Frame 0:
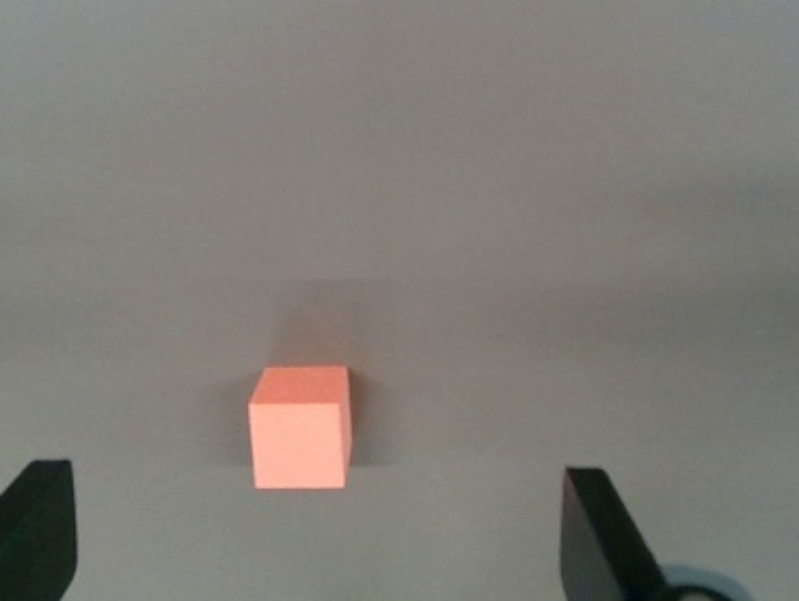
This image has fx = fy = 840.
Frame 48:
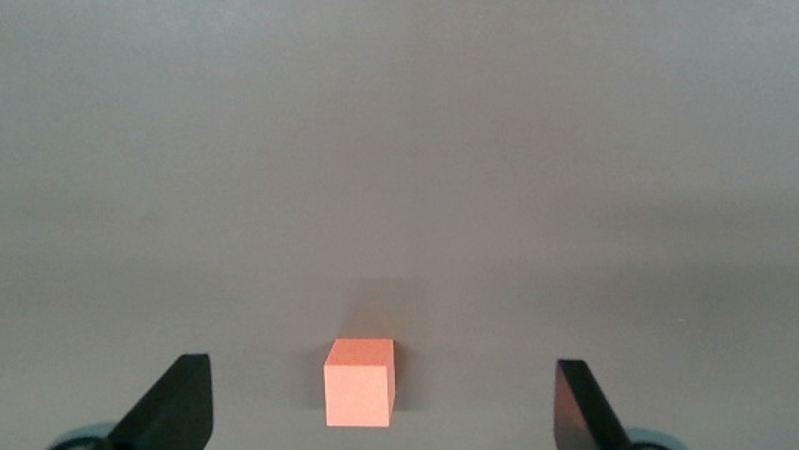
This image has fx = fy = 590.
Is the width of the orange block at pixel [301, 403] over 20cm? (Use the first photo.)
no
